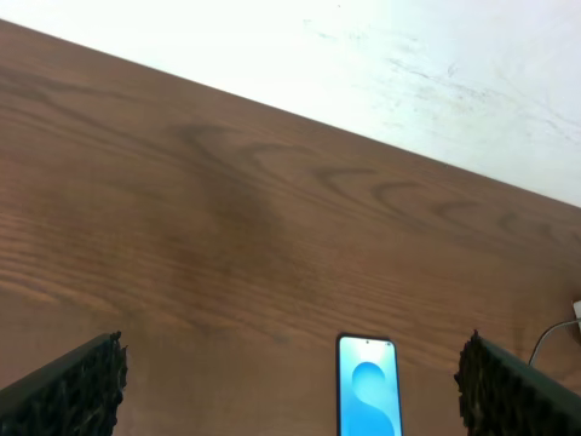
How much reach is still needed along the approach axis to get level with the phone (millimeters)? No need to be exact.
271 mm.
How far to the side of the end effector does the phone lie (millimeters)? No need to be exact.
83 mm right.
